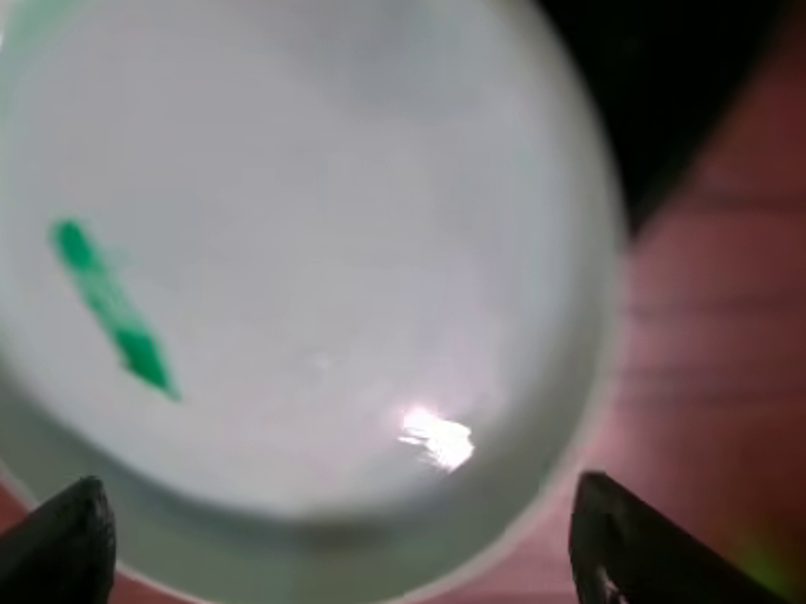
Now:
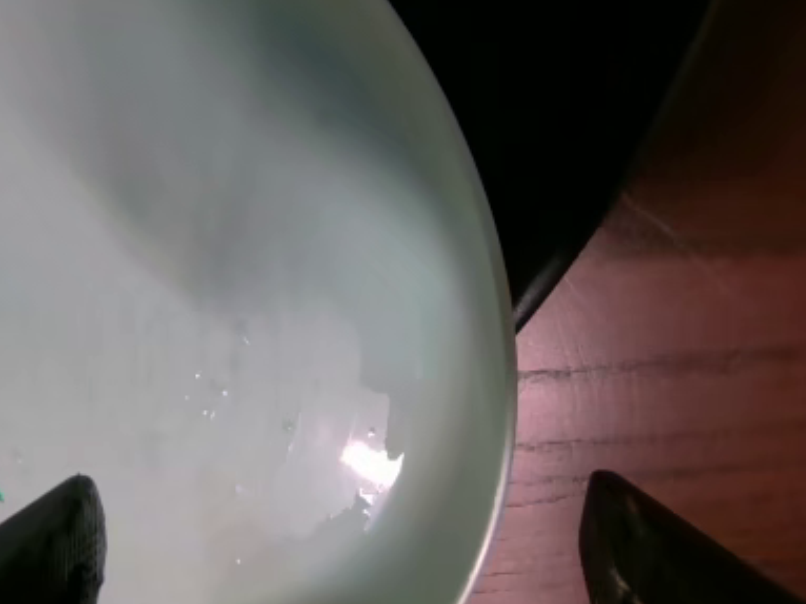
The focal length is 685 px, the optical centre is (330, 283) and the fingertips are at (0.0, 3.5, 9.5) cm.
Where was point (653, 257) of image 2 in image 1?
[732, 212]
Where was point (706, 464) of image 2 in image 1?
[767, 390]
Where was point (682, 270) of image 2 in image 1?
[753, 223]
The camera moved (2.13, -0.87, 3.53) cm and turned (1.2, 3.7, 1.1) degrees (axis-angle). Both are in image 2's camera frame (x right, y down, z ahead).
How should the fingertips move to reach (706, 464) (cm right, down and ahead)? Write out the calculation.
Same point in image 1: (767, 390)
Lens distortion: small
Corrected for the turn = (767, 390) rotated by (-1.2, -3.7, -1.1) degrees = (710, 393)
Parallax in y = 393 - 464 = -71 px
Pixels from centre = 393 - 283 = 110 px
Depth = (focal length * move down - pixels from centre * move ahead) / parallax = (685 * (-0.87) - 110 * 3.53) / (-71) = (-595.95 - 388.3) / (-71) = -984.25 / (-71) = 13.9 cm
Right of the camera = (x - centre x) * depth / focal length = (706 - 330) * 13.9 / 685 = 7.6 cm
Down from the camera = (y - centre y) * depth / focal length = (464 - 283) * 13.9 / 685 = 3.7 cm
From the fingertips = (right, down, depth) - fingertips = (7.6, 3.7, 13.9) - (0.0, 3.5, 9.5) = (7.6, 0.2, 4.4) cm
Would closing now pinch that exact spot? no
